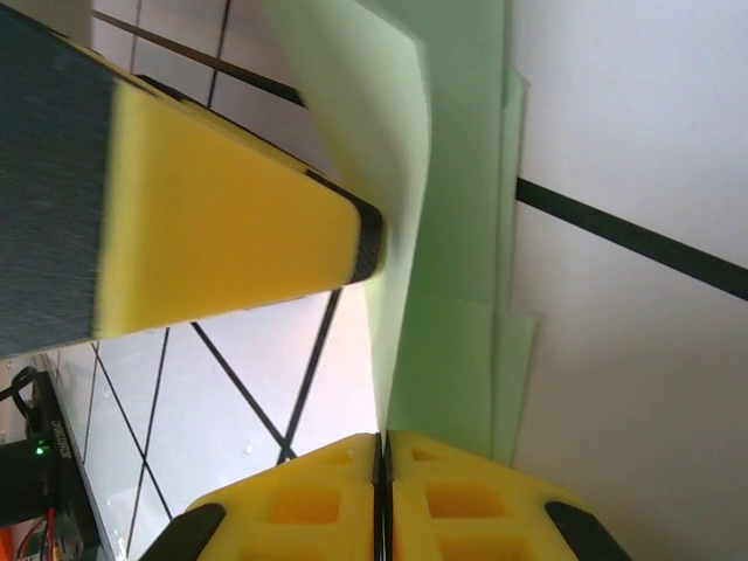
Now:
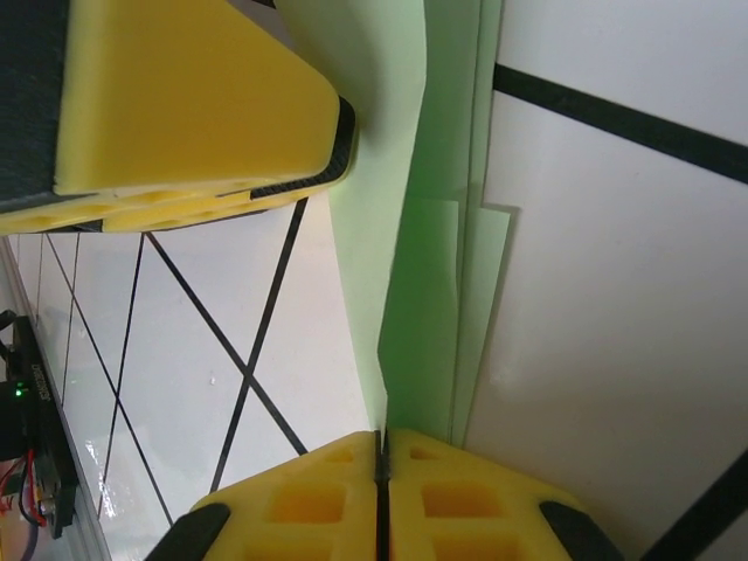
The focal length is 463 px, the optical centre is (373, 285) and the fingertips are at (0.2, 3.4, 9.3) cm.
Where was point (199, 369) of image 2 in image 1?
[233, 438]
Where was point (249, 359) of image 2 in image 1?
[286, 432]
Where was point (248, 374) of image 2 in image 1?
[285, 446]
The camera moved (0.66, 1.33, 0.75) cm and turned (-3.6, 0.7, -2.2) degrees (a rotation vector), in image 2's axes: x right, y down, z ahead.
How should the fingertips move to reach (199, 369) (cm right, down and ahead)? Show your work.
Same point in image 1: (233, 438)
Lens distortion: small
Corrected for the turn = (233, 438) rotated by (3.6, -0.7, 2.2) degrees = (224, 401)
Shift in y = 401 - 369 = 32 px
Pixels from centre = 401 - 285 = 116 px
Depth = (focal length · move down - pixels from centre · move ahead) / shift = (463 · 1.33 - 116 · 0.75) / 32 = (615.79 - 87) / 32 = 528.79 / 32 = 16.5 cm
Right of the camera = (x - centre x) · depth / focal length = (199 - 373) · 16.5 / 463 = -6.2 cm
Down from the camera = (y - centre y) · depth / focal length = (369 - 285) · 16.5 / 463 = 3.0 cm
Offset = (right, down, depth) - fingertips = (-6.2, 3.0, 16.5) - (0.2, 3.4, 9.3) = (-6.4, -0.4, 7.2) cm
Is that point where the fingertips would close? no
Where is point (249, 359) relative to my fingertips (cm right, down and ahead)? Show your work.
Same point in image 1: (286, 432)
Lens distortion: small
Corrected for the turn = (286, 432) rotated by (3.6, -0.7, 2.2) degrees = (277, 397)
Shift in y = 397 - 359 = 38 px
Pixels from centre = 397 - 285 = 112 px
Depth = (focal length · move down - pixels from centre · move ahead) / shift = (463 · 1.33 - 112 · 0.75) / 38 = (615.79 - 84) / 38 = 531.79 / 38 = 14.0 cm
Right of the camera = (x - centre x) · depth / focal length = (249 - 373) · 14.0 / 463 = -3.7 cm
Down from the camera = (y - centre y) · depth / focal length = (359 - 285) · 14.0 / 463 = 2.2 cm
Offset = (right, down, depth) - fingertips = (-3.7, 2.2, 14.0) - (0.2, 3.4, 9.3) = (-3.9, -1.2, 4.7) cm
Is that point where the fingertips would close? no
